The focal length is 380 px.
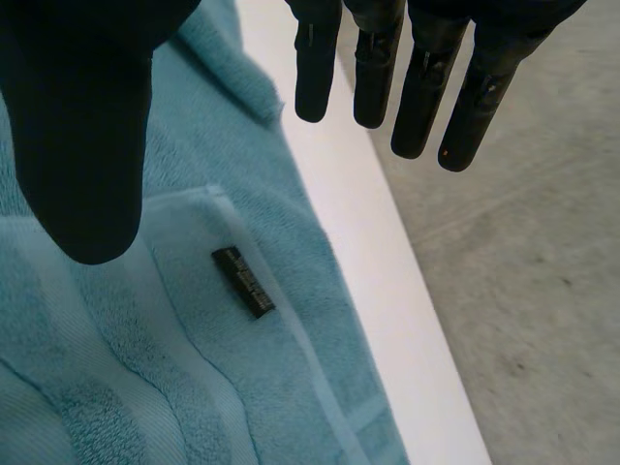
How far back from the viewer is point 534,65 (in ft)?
1.770

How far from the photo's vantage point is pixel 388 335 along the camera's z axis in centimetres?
42.0

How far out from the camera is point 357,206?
0.517 meters

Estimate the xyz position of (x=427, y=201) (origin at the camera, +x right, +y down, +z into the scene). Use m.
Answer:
(0.190, -0.044, 0.599)

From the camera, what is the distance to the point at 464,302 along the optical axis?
0.530 meters

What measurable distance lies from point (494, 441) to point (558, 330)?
158 millimetres

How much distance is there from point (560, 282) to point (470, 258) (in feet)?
0.367

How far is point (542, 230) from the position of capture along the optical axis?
48.9 centimetres

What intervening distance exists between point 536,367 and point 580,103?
1.125ft

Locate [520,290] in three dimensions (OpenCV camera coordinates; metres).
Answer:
(0.276, 0.079, 0.490)

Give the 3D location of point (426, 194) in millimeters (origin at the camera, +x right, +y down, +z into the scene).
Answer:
(190, -55, 603)

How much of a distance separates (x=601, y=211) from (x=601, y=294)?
99mm

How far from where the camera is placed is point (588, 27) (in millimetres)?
506

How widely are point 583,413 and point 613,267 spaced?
16.7cm

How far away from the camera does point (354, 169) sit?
0.567m

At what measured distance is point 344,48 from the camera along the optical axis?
0.789 meters

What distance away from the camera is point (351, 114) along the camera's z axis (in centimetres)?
67.8

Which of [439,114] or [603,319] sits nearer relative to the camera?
[603,319]

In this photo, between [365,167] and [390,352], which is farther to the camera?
[365,167]

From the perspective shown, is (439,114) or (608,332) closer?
(608,332)

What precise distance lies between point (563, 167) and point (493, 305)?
201 millimetres
